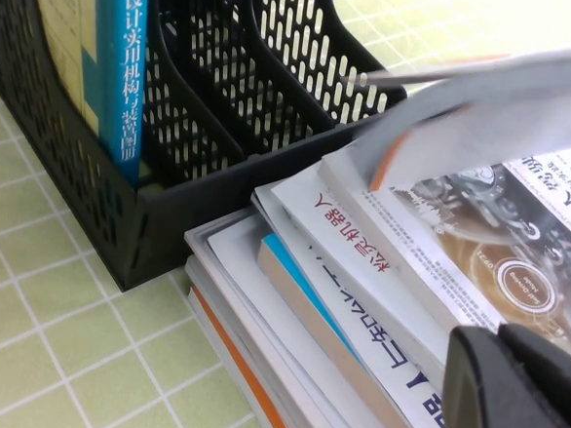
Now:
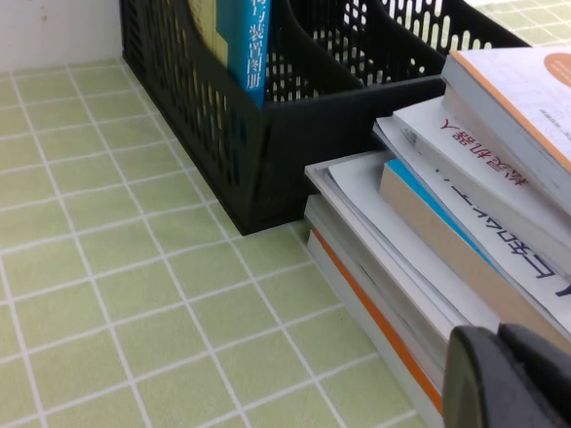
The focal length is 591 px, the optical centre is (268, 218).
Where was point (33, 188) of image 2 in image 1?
out of view
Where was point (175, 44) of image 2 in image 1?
[38, 84]
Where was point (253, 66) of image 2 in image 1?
[128, 143]
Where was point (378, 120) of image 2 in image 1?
[256, 190]
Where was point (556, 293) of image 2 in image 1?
[407, 384]
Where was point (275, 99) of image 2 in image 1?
[152, 127]
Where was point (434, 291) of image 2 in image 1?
[304, 372]
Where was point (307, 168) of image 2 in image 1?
[186, 234]
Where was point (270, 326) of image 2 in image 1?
[151, 397]
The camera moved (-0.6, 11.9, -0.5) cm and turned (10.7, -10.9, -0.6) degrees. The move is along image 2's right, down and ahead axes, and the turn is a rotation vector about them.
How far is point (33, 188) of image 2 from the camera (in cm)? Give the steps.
Match in image 1: out of view, so can't triangulate
Estimated depth ~ 43.5 cm
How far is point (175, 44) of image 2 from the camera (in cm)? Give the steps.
Match in image 1: (38, 84)
Lens distortion: small
Without the rotation = (38, 84) rotated by (-10.7, 10.9, 0.6) degrees = (165, 199)
Disparity in y = 199 - 44 = 155 px
Pixels from centre = 199 - 218 = -19 px
Depth = (focal length * move down - pixels from centre * move ahead) / disparity = (591 * 11.9 - (-19) * (-0.5)) / 155 = (7032.9 - 9.5) / 155 = 7023.4 / 155 = 45.3 cm
